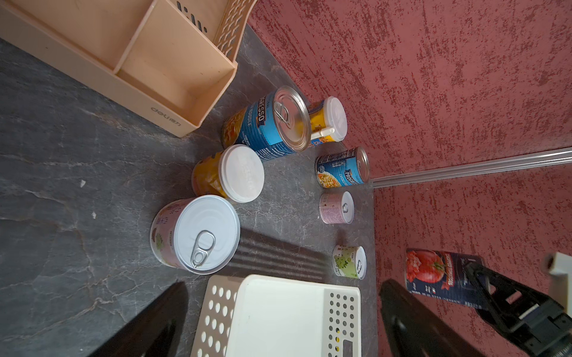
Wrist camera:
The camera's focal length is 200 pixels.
(1) Compute the depth of pixel <112, 175> in camera coordinates. Give it in inches. Reply in plain English.
Solution: 8.0 inches.
(2) Compute the depth of pixel <138, 56> in camera coordinates. Give it in inches. Reply in plain English.
Solution: 8.9 inches.
(3) Compute the depth of pixel <325, 88> in camera coordinates. Give it in inches. Reply in plain English.
Solution: 21.8 inches.
(4) Compute the depth of pixel <79, 171> in camera coordinates. Give it in inches. Reply in plain English.
Solution: 7.3 inches.
(5) Compute the depth of pixel <517, 303> in camera coordinates. Give it in inches. Reply in plain English.
Solution: 10.4 inches.
(6) Compute the depth of pixel <327, 324> in camera coordinates. Give it in inches. Reply in plain English.
Solution: 17.2 inches.
